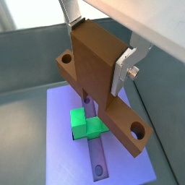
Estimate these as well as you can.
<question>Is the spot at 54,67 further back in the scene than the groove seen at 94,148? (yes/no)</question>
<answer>yes</answer>
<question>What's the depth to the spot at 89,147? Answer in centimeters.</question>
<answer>28.3</answer>
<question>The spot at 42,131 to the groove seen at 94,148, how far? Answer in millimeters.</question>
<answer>162</answer>
